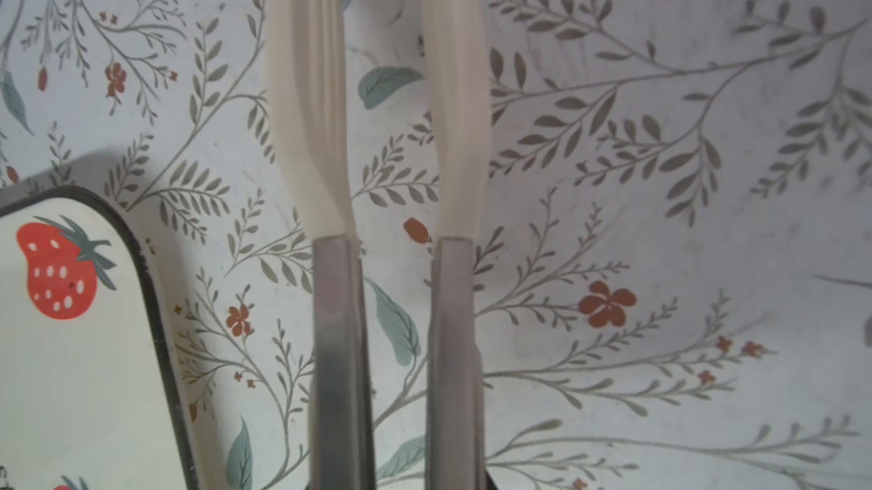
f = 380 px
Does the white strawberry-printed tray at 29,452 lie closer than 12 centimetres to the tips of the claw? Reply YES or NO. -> NO
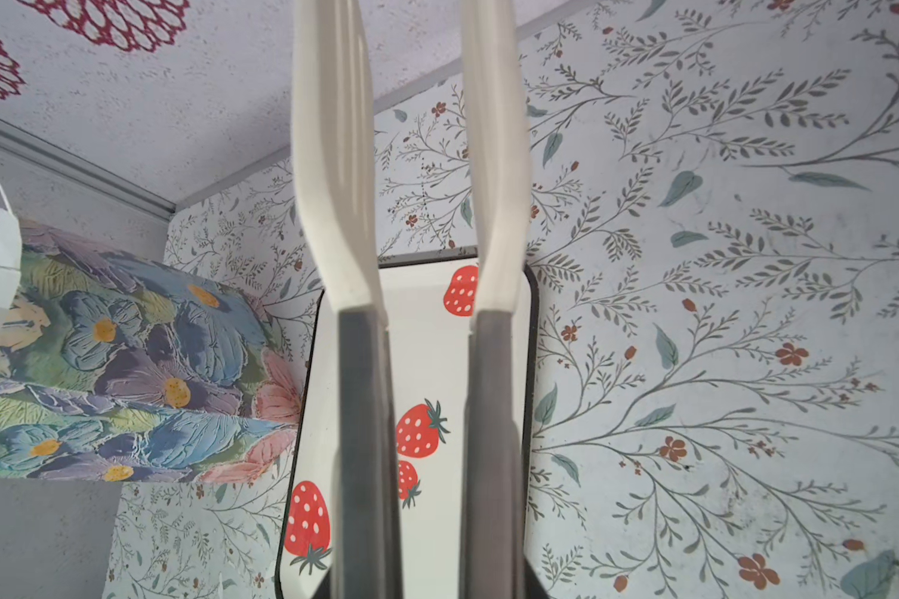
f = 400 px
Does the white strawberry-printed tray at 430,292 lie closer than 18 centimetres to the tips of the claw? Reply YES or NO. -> NO
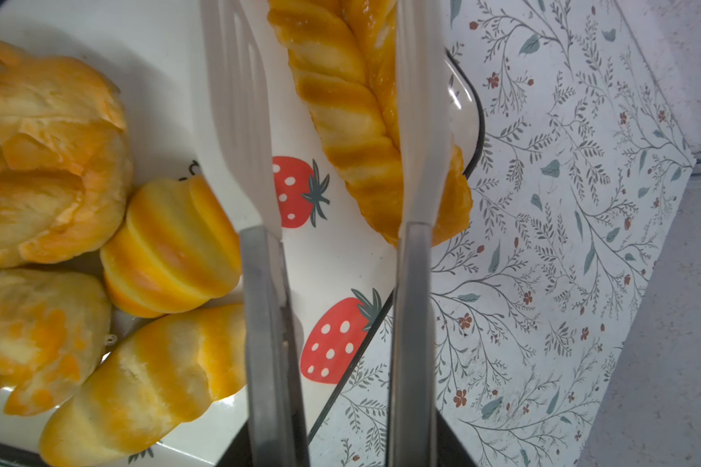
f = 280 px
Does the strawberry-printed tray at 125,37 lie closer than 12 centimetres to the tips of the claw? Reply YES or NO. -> NO
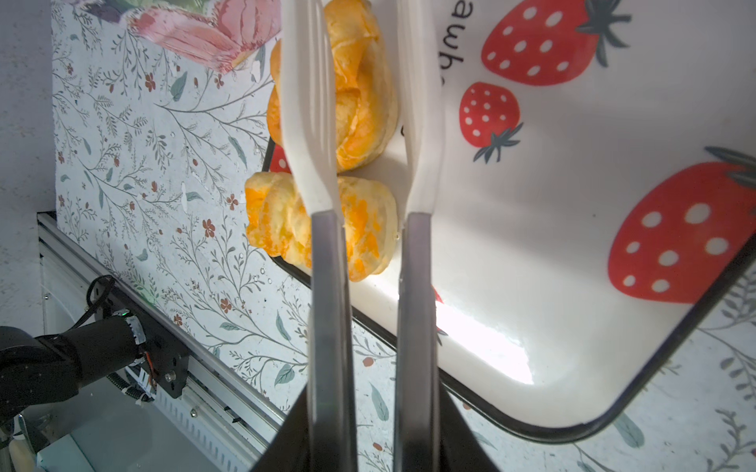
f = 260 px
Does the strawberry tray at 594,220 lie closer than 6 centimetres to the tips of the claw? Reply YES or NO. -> NO
